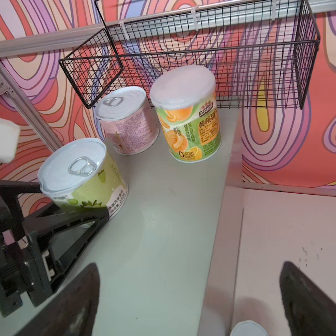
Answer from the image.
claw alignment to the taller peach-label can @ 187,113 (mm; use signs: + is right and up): 4, 23
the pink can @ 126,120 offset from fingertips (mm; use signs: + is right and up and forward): -74, 1, 201
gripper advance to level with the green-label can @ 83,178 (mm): 113
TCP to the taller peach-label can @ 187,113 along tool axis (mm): 156
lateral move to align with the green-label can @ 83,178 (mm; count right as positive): -97
